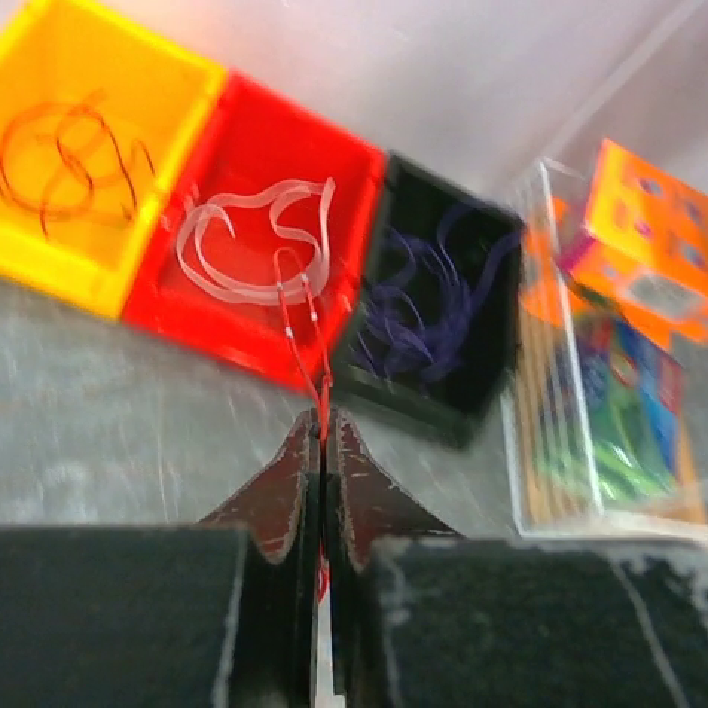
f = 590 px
Question: Where along the depth axis is the black bin at (399, 381), counting from the camera in centimeters?
Answer: ~39.8 cm

Question: Check the length of the black bin at (399, 381). [centimeters]
Answer: ~17.7 cm

Question: Say the depth of the orange box at (683, 265). [centimeters]
Answer: ~40.0 cm

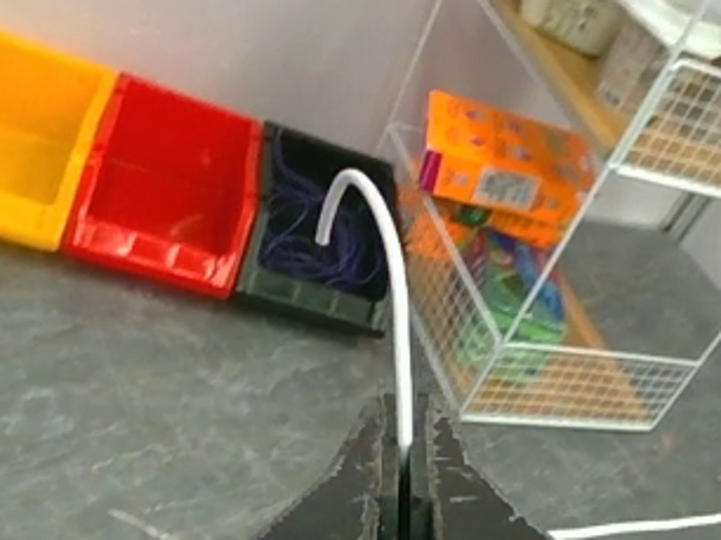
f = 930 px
Question: Where along the depth axis is the orange box at (495, 159), counting from the camera in centimeters?
Answer: ~76.8 cm

Question: Check the length of the orange box at (495, 159). [centimeters]
Answer: ~14.2 cm

